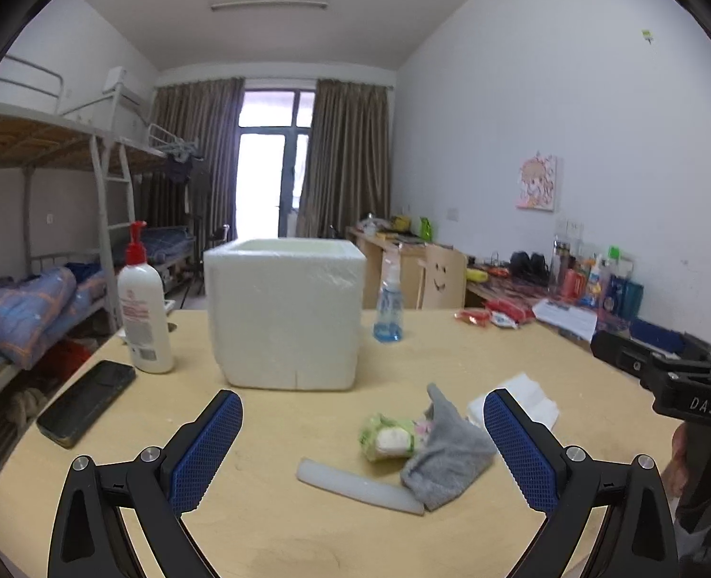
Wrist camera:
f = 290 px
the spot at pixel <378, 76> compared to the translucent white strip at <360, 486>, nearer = The translucent white strip at <360, 486>.
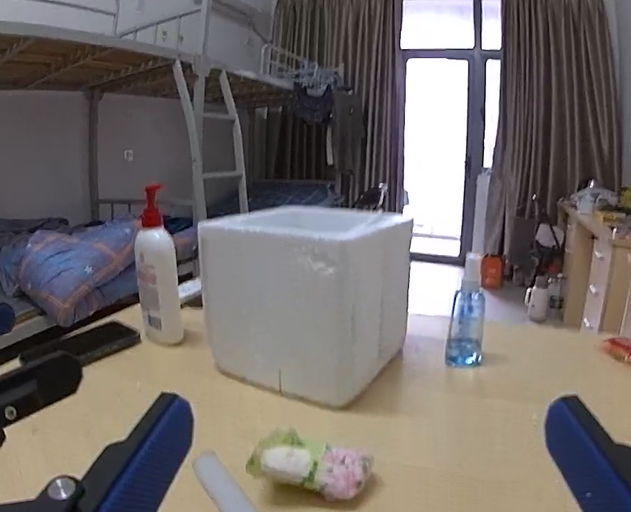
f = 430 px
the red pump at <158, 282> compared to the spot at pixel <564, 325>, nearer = The red pump at <158, 282>.
